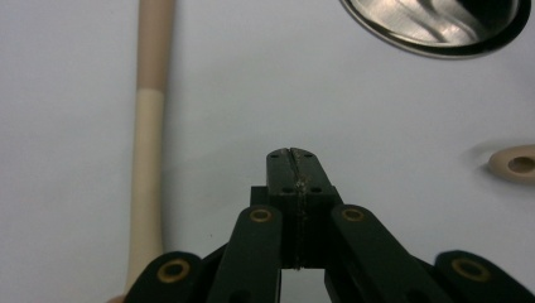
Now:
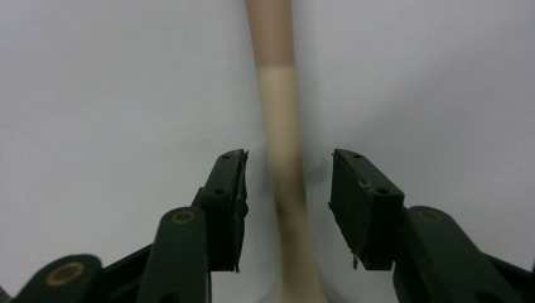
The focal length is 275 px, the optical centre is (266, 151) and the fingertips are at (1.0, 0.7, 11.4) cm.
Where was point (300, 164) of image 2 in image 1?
[164, 177]
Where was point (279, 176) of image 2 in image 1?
[138, 194]
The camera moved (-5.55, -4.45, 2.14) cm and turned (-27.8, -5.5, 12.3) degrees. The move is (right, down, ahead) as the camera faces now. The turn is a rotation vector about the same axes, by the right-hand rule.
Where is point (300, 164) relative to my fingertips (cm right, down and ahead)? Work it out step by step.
Same point in image 1: (164, 177)
Lens distortion: small
Without the rotation = (164, 177) rotated by (27.8, 5.5, -12.3) degrees = (182, 60)
Shift in x = 182 − 300 = -118 px
Pixels from centre = 182 − 266 = -84 px
Depth = (focal length × move right − pixels from centre × move ahead) ÷ shift = (275 × (-5.55) − (-84) × 2.14) ÷ (-118) = (-1526.25 − (-179.76)) ÷ (-118) = -1346.49 ÷ (-118) = 11.4 cm
Right of the camera = (x − centre x) × depth ÷ focal length = (300 − 266) × 11.4 ÷ 275 = 1.4 cm
Down from the camera = (y − centre y) × depth ÷ focal length = (164 − 151) × 11.4 ÷ 275 = 0.5 cm
From the fingertips = (right, down, depth) − fingertips = (1.4, 0.5, 11.4) − (1.0, 0.7, 11.4) = (0.4, -0.2, 0.0) cm
Would closing now pinch that exact spot? yes
